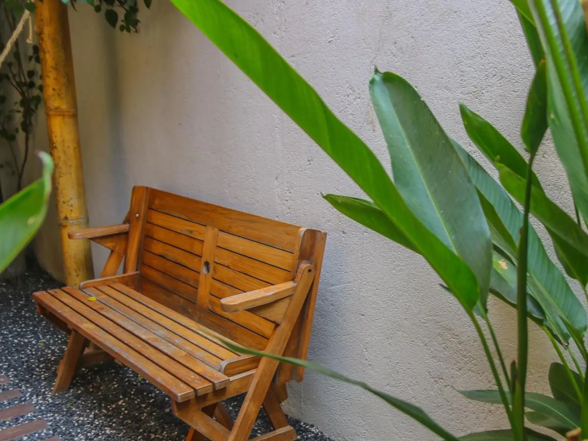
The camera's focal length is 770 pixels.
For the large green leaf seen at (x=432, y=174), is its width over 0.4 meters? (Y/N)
N.
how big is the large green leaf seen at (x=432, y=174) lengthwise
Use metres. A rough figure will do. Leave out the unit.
0.6
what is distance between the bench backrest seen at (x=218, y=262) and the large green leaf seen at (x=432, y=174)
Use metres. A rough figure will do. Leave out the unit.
2.0
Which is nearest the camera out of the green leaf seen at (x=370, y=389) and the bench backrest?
green leaf
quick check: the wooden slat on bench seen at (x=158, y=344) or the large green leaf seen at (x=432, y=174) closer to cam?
large green leaf
